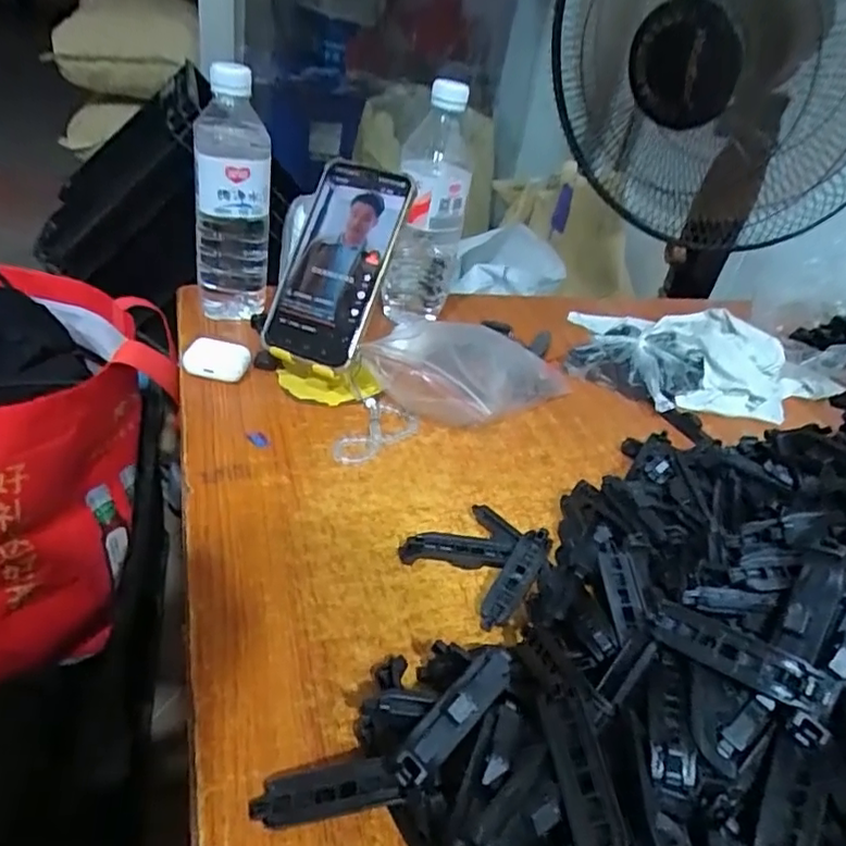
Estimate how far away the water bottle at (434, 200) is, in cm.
62.4
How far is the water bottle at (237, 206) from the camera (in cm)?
55.1
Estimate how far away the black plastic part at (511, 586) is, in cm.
38.2
